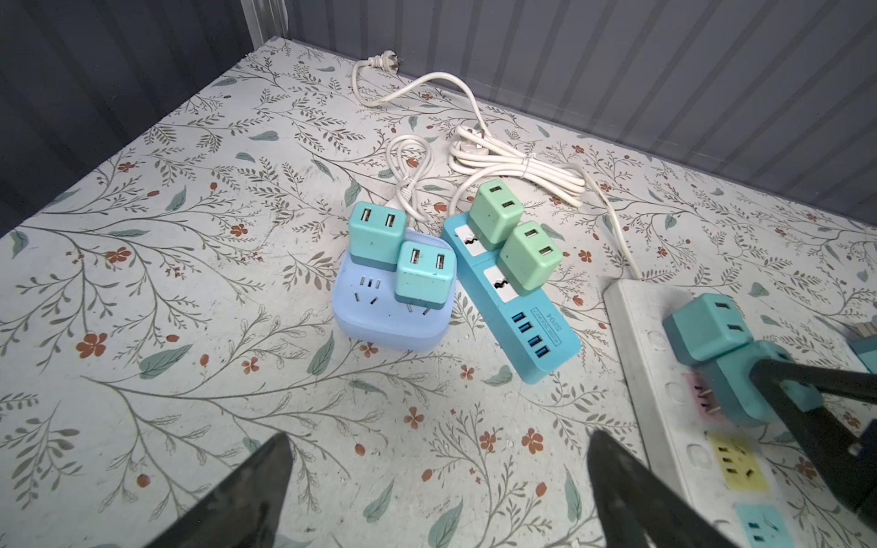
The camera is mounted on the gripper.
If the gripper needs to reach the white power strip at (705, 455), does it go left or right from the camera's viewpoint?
right
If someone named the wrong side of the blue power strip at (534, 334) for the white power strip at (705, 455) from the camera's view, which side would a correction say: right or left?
right
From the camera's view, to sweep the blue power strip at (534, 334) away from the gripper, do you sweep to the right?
yes
